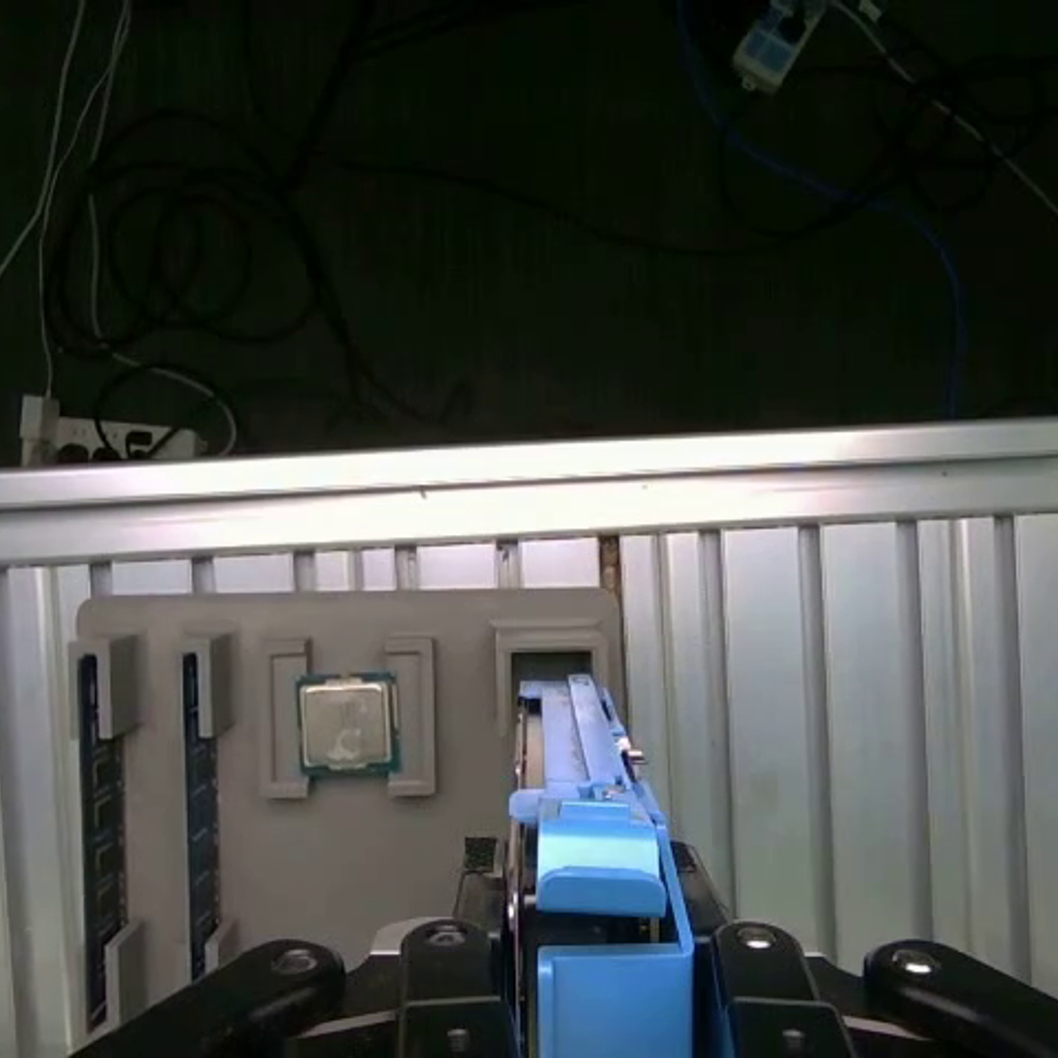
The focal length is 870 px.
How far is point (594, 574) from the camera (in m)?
0.345
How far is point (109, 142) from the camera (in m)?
1.165
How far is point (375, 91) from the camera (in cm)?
117.1
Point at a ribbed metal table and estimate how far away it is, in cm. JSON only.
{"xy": [889, 730], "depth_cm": 35.1}
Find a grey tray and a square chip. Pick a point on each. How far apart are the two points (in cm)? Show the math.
Grey tray: at (371, 862), depth ≈ 33.3 cm
Square chip: at (342, 724), depth ≈ 32.2 cm
Offset in the image plane ≈ 5.6 cm
Depth offset = 33.3 - 32.2 = 1.1 cm
Total distance = √(offset in the image plane² + depth offset²) = √(5.6² + 1.1²) = 5.7 cm
